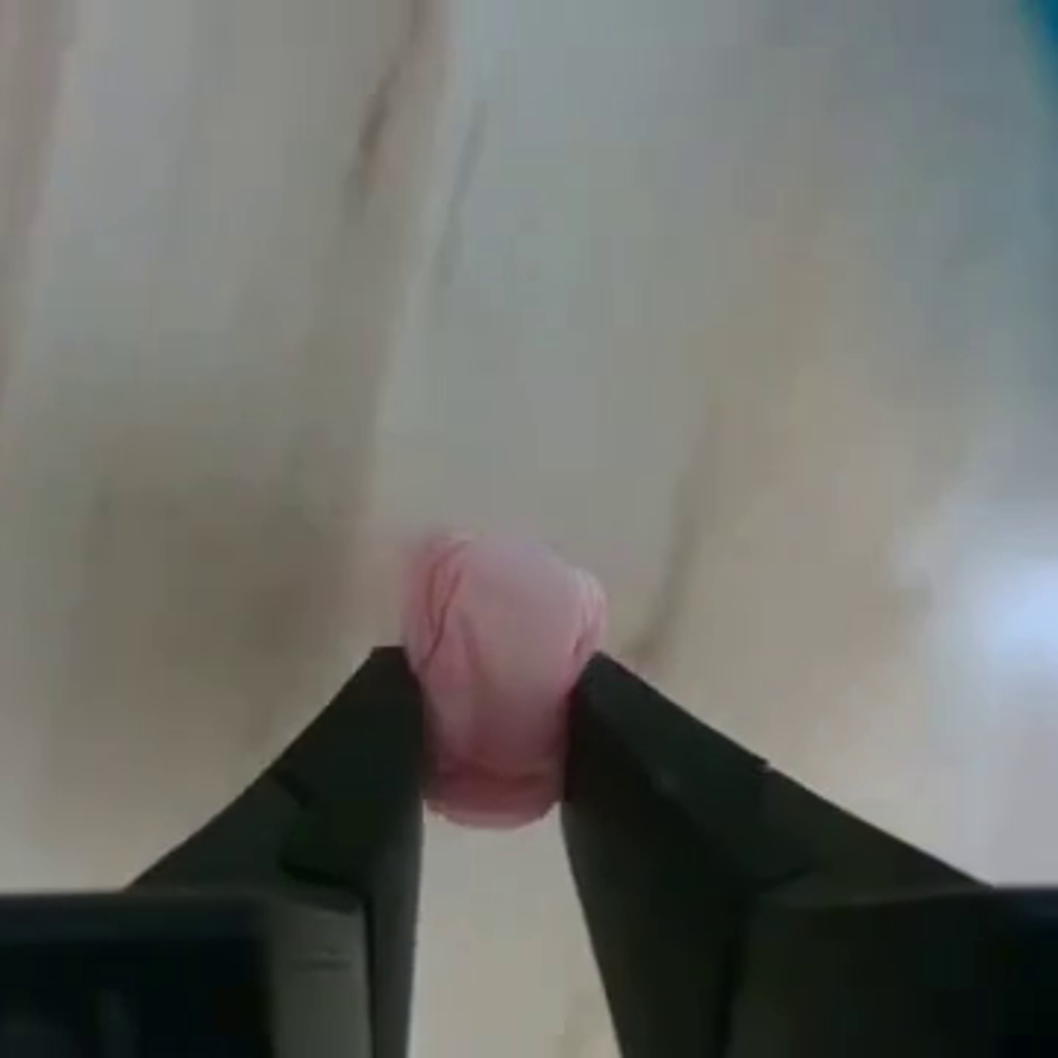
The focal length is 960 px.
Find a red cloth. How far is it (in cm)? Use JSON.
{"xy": [504, 612], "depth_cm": 9.8}
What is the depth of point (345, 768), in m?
0.075
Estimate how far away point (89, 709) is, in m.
0.112
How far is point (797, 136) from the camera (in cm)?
13.3
